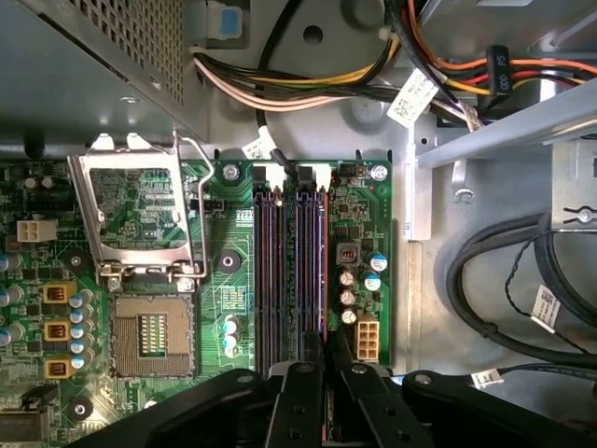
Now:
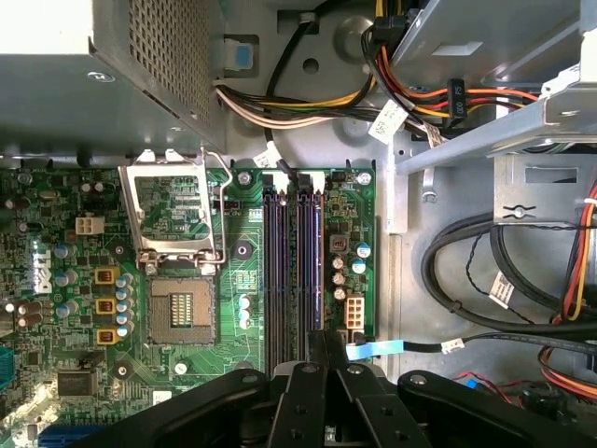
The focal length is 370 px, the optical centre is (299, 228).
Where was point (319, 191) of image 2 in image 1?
[323, 189]
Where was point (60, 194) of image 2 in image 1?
[1, 191]
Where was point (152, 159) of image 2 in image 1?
[110, 146]
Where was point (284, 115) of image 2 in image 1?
[281, 93]
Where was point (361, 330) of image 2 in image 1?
[375, 361]
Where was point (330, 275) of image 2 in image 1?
[337, 293]
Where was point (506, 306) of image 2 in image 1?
[552, 330]
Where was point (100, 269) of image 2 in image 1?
[50, 284]
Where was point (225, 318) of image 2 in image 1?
[207, 345]
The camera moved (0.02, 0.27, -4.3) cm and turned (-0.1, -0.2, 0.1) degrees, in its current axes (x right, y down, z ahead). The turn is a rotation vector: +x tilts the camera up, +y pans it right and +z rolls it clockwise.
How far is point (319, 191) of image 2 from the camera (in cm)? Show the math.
In image 1: (323, 189)
Lens distortion: small
Corrected for the turn = (323, 189) rotated by (0.1, 0.2, -0.1) degrees = (324, 188)
Disparity in x = 324 − 319 = 5 px, too small to triangulate
Estimated depth ≈ 21.0 cm
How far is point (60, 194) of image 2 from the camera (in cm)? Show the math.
In image 1: (1, 191)
Lens distortion: small
Corrected for the turn = (1, 191) rotated by (0.1, 0.2, -0.1) degrees = (3, 191)
Disparity in x = 3 − 60 = -57 px
Pixels from centre = 3 − 299 = -296 px
Depth = (focal length × move right − pixels from centre × move ahead) ÷ disparity = (370 × 0.02 − (-296) × (-4.3)) ÷ (-57) = (7.4 − 1272.8) ÷ (-57) = -1265.4 ÷ (-57) = 22.2 cm
